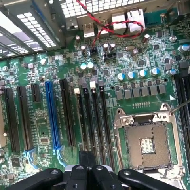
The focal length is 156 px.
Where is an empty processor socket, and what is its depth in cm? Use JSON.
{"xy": [147, 144], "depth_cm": 19.9}
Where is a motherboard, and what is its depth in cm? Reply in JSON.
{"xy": [145, 52], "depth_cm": 20.0}
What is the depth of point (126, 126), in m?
0.201
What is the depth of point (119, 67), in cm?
20.5
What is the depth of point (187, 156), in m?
0.191
